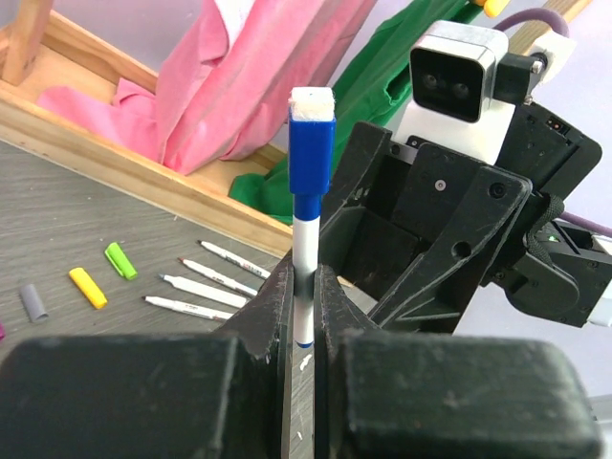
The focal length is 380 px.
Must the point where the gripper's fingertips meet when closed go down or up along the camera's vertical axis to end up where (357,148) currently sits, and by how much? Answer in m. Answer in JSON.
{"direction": "up", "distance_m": 0.064}

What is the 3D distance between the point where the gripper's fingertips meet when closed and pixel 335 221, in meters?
0.064

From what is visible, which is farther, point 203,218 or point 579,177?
point 203,218

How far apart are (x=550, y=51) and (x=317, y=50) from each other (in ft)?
1.410

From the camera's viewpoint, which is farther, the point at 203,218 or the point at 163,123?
the point at 203,218

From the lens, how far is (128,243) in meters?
0.409

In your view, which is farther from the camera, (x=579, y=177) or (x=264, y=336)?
(x=579, y=177)

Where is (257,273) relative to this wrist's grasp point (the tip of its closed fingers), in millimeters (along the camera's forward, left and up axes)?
(358, 63, -41)

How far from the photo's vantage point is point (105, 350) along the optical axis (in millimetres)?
34

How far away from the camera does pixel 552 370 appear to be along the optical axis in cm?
3.3

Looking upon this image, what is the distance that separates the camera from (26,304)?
299mm

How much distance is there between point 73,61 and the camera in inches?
21.15

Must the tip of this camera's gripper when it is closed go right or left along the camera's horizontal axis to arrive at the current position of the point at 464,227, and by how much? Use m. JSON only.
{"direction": "right", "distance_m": 0.077}

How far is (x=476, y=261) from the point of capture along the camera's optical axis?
18.7cm

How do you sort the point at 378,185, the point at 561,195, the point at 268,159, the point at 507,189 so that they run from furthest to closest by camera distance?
1. the point at 268,159
2. the point at 561,195
3. the point at 378,185
4. the point at 507,189

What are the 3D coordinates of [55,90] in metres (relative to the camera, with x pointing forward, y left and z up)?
(0.451, 0.305, 0.171)

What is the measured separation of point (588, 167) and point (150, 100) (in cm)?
54.1

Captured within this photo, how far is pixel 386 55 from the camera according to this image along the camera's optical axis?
514mm

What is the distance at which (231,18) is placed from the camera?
0.263 metres

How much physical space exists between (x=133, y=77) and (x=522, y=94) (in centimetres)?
56.0

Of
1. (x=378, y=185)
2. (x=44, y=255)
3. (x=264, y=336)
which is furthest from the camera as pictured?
(x=44, y=255)

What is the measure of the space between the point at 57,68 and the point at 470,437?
64.1cm

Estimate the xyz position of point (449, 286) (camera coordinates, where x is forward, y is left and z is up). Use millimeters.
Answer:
(196, -75, -29)

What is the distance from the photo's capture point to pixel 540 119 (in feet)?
0.752

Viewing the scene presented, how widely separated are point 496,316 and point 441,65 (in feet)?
2.014

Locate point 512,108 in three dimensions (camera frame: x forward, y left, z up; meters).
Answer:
(0.198, -0.110, 0.065)

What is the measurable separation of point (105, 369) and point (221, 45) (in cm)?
29.8
